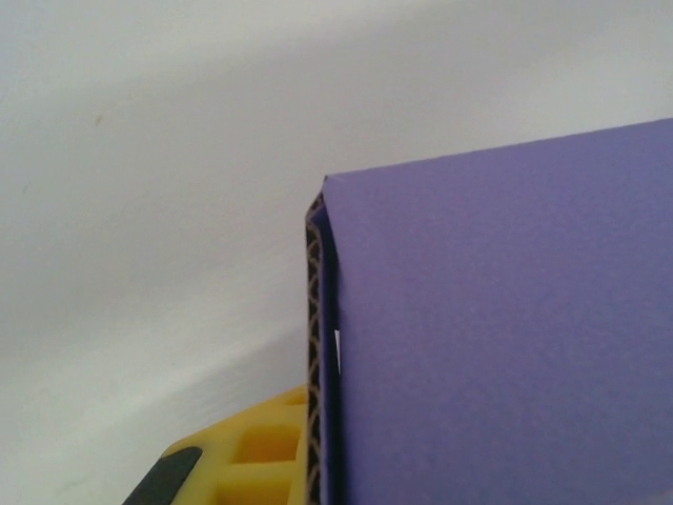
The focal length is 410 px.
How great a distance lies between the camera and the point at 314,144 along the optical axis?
22.7cm

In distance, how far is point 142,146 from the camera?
0.689 ft

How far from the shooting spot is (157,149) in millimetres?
211

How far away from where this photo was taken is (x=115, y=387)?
19.2 centimetres

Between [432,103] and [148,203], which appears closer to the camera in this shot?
[148,203]

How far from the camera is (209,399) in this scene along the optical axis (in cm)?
19.9

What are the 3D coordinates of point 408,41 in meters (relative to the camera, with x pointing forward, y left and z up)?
(0.248, -0.046, 0.128)

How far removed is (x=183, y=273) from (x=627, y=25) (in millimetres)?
332

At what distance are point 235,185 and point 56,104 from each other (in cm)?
9.7

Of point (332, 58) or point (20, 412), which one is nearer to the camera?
point (20, 412)

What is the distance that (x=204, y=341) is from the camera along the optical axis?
202mm

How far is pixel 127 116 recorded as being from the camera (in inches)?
8.30

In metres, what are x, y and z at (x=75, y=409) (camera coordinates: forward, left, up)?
(0.188, 0.119, -0.072)

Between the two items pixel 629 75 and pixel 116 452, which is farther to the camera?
pixel 629 75

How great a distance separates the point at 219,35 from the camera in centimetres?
22.7

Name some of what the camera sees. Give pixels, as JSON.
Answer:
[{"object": "wall", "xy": [505, 337]}]

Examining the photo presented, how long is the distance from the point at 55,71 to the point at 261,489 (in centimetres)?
23.5

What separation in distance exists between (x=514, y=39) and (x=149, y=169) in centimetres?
23.7
